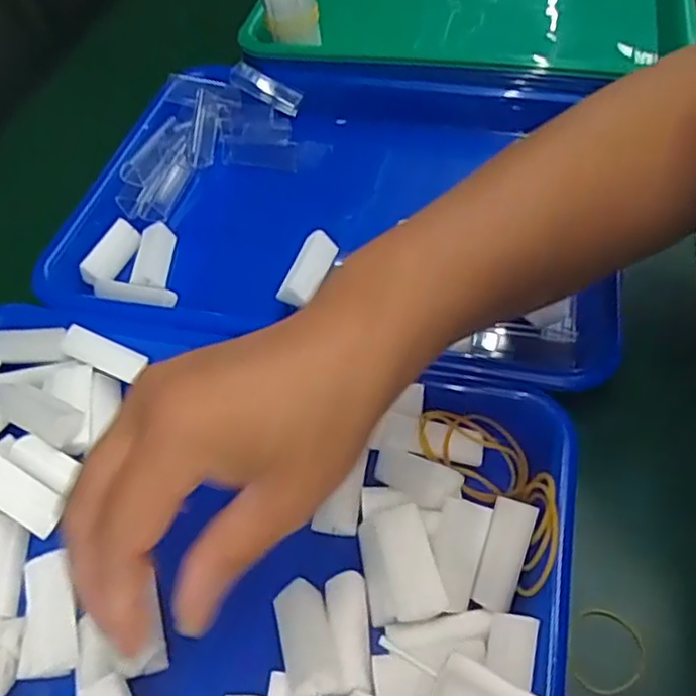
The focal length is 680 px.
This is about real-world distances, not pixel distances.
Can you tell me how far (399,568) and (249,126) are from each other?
1.150 feet

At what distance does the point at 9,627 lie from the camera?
0.288m

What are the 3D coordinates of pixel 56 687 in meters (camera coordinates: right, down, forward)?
(-0.121, 0.142, 0.282)

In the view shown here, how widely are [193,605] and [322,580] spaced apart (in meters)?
0.086

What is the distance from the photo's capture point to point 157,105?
486 mm

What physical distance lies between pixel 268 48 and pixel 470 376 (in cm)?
31.8

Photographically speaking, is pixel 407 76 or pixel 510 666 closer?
pixel 510 666

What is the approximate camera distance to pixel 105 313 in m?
0.372

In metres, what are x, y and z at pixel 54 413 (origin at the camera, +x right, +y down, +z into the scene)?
(-0.142, 0.031, 0.327)

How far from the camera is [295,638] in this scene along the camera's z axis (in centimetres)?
27.4

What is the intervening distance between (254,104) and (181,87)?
5.5cm

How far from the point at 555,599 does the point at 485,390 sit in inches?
4.12

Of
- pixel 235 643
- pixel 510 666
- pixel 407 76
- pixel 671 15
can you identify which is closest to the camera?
pixel 510 666

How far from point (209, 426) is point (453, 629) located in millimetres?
142

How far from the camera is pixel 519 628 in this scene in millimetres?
260

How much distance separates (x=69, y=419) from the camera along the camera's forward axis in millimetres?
330

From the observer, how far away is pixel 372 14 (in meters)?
0.705

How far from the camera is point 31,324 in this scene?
0.376 meters

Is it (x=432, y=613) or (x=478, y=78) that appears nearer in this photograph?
(x=432, y=613)

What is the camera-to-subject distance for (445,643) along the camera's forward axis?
0.269m

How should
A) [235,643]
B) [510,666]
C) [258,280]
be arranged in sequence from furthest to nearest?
[258,280]
[235,643]
[510,666]

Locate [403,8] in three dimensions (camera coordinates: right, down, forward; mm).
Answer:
(57, -344, 686)
